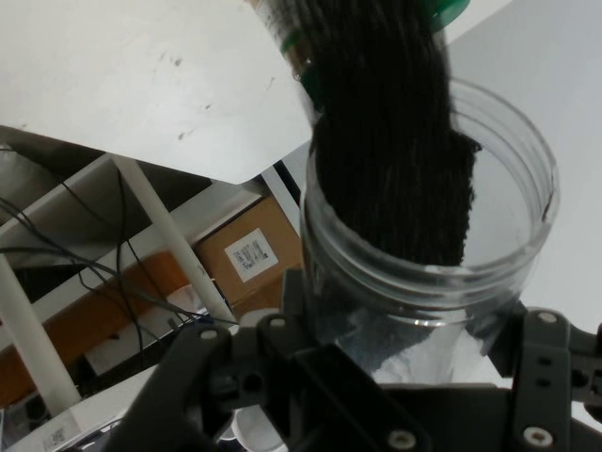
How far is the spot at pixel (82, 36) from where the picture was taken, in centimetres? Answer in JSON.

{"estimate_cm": 33.8}

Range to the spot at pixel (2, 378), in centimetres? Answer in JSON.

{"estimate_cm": 137.7}

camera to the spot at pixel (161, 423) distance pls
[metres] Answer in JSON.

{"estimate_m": 0.103}

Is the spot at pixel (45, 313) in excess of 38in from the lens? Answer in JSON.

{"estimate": true}

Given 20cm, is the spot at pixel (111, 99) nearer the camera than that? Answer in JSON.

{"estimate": false}

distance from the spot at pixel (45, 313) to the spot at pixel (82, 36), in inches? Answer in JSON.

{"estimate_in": 40.4}

